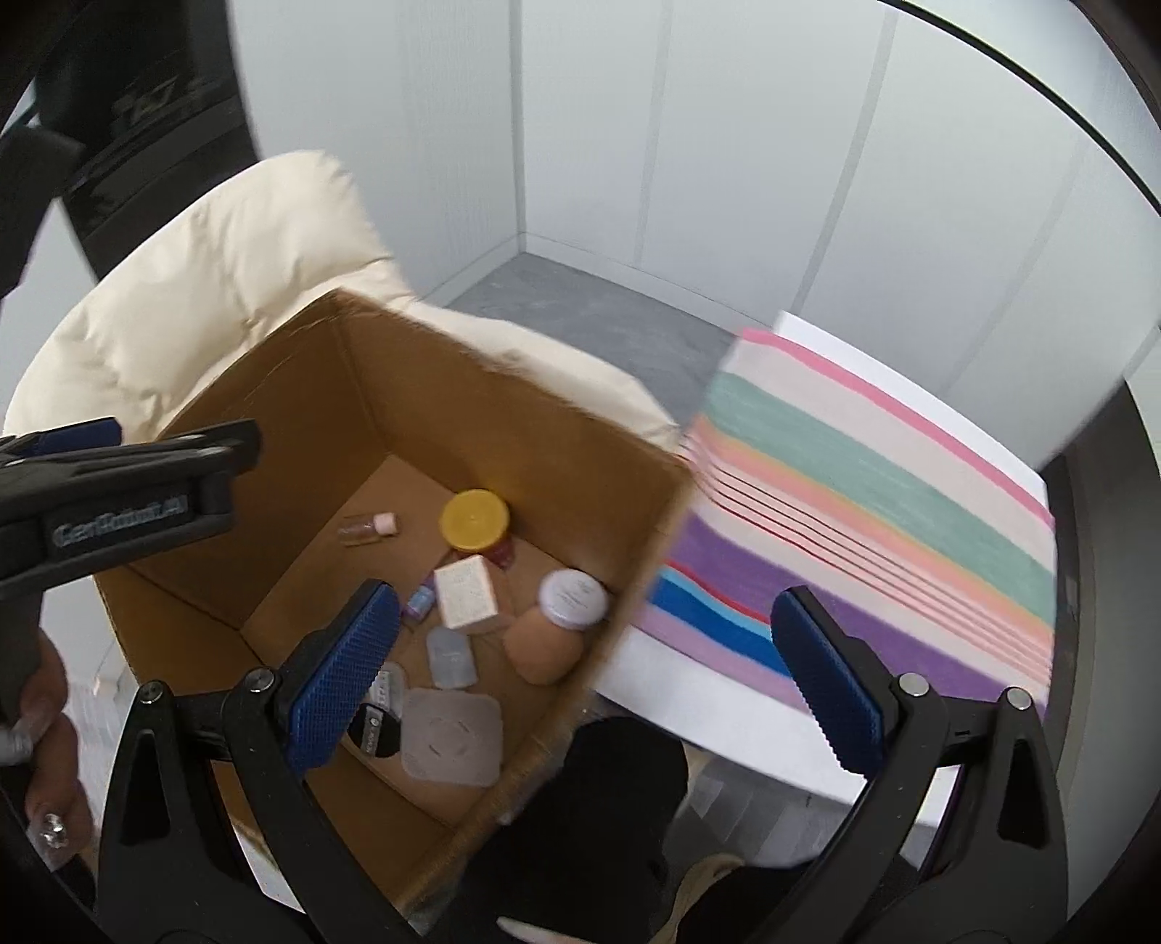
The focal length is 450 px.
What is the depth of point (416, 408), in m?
0.34
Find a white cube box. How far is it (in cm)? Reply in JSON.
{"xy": [468, 591], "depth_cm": 32.8}
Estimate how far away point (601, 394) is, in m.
0.38
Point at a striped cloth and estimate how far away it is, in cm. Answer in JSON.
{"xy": [870, 523], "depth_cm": 39.0}
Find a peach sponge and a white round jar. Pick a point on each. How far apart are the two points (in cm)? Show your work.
Peach sponge: pixel (543, 649), depth ~ 34.4 cm
White round jar: pixel (575, 597), depth ~ 36.2 cm
Gap in the image plane ~ 4.9 cm
Depth gap = 36.2 - 34.4 = 1.8 cm
Straight-line distance = sqrt(gap in the image plane**2 + depth gap**2) = sqrt(4.9**2 + 1.8**2) = 5.2 cm
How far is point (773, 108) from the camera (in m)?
0.68
